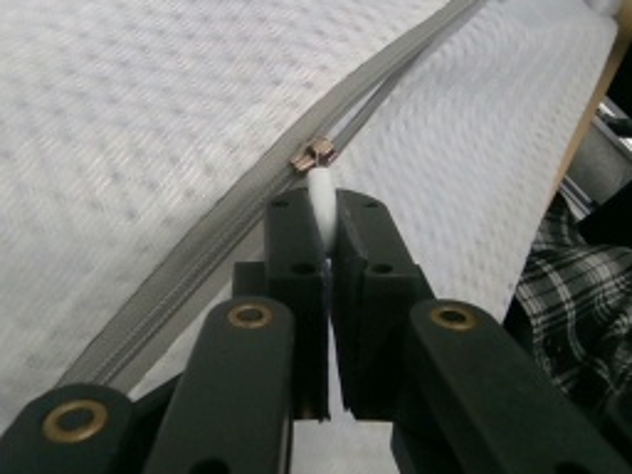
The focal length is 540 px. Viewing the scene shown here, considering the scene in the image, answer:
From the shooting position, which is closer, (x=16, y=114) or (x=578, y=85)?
(x=16, y=114)

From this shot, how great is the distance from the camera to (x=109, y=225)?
0.137m

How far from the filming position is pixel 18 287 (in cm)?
12.2

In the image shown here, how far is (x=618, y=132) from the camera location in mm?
1626

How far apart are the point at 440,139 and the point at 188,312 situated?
0.126m

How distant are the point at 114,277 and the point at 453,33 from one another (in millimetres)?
196

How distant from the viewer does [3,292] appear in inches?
4.75

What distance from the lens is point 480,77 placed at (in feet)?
0.821

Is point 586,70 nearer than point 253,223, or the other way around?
point 253,223

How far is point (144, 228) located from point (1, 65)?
0.193ft

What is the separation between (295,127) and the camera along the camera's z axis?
17.9 cm

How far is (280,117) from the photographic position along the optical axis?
18.1 cm

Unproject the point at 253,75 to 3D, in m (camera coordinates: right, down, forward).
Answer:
(-0.022, -0.055, 0.183)

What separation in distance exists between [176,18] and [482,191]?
13.3cm

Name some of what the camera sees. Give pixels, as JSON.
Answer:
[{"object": "zipper slider", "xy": [314, 154]}]

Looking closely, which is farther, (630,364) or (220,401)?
(630,364)

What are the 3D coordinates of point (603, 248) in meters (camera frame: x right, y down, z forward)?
(0.190, 0.008, 0.365)

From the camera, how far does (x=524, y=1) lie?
29.5 cm
